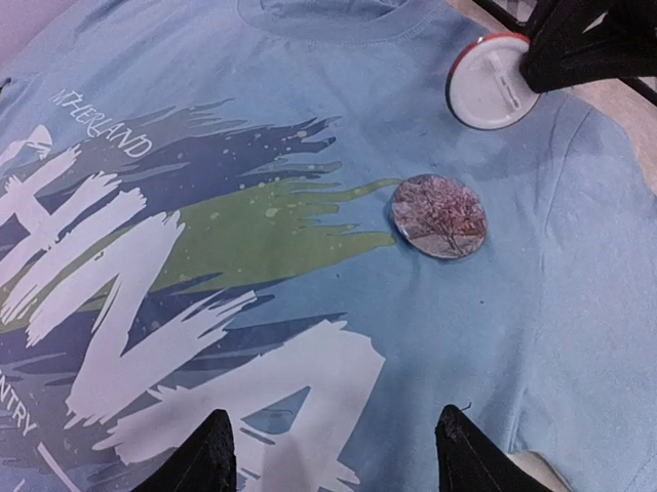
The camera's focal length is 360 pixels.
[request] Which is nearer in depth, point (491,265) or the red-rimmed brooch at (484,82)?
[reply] The red-rimmed brooch at (484,82).
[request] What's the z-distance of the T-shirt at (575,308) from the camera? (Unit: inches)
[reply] 5.2 inches.
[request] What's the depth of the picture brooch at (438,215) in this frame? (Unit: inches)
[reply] 6.0 inches.
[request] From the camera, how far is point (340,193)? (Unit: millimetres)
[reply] 163 millimetres.
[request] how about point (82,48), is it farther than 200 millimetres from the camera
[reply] Yep.
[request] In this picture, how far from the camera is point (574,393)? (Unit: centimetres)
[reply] 11.7 centimetres.
